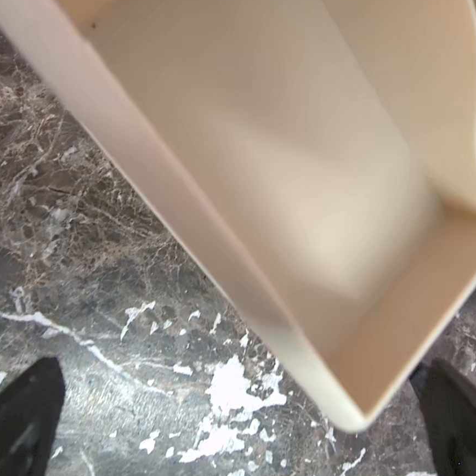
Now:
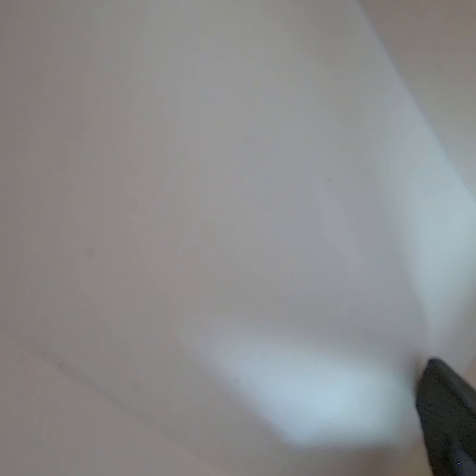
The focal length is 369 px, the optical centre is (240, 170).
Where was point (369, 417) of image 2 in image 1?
[324, 267]
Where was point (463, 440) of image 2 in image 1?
on the gripper
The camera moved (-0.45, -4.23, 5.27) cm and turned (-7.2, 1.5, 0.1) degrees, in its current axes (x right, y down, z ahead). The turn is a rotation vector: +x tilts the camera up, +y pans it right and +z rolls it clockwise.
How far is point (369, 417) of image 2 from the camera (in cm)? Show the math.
In image 1: (324, 267)
Lens distortion: small, but non-square pixels can throw off triangulation
Estimated depth ≈ 9.5 cm
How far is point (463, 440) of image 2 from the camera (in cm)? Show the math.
In image 1: it moves with the camera, so can't triangulate
Estimated depth ≈ 7.7 cm
